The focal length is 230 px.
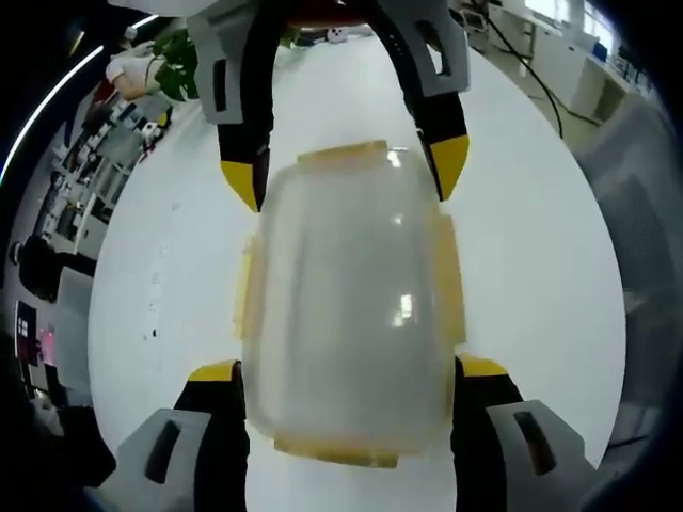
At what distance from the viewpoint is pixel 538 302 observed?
134mm

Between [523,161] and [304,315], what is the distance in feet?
0.89

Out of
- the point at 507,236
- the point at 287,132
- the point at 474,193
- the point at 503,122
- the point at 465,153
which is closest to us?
the point at 465,153

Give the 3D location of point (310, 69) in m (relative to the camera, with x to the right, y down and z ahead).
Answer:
(-0.080, -0.402, 0.359)

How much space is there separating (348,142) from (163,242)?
1.027 feet

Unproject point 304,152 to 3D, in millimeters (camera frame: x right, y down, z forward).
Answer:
(-51, -126, 248)

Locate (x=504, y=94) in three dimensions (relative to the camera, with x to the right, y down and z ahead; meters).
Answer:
(0.247, -0.256, 0.220)

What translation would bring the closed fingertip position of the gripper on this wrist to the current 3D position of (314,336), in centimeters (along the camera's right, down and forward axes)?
(-2.2, 0.8, 3.3)

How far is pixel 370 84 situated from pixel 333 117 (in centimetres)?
10.2

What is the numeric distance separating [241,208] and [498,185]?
0.28 meters

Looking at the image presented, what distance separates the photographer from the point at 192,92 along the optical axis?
1.072 feet

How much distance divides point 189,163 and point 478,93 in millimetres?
519

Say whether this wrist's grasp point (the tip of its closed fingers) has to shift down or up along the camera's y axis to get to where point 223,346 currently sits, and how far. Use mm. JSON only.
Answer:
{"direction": "down", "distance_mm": 37}

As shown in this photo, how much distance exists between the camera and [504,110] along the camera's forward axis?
208 millimetres

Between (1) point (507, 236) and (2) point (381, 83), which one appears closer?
(1) point (507, 236)

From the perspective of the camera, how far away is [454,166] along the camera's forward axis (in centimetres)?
10.2

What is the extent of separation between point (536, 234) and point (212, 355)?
33.3 cm

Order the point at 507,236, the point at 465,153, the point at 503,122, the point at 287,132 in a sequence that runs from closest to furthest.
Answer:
the point at 465,153
the point at 507,236
the point at 503,122
the point at 287,132

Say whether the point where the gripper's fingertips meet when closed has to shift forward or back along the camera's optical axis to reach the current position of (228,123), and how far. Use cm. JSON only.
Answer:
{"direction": "back", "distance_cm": 3.9}

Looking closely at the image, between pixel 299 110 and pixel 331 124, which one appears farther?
pixel 299 110

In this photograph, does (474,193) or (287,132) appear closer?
(474,193)

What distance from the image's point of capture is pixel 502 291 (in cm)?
14.7

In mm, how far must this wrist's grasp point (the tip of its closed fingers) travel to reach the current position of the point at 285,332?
60

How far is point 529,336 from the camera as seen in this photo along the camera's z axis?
12.8 centimetres

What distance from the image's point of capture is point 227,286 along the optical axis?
0.683ft

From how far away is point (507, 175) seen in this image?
17.7 centimetres

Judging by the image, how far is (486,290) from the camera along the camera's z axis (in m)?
0.15
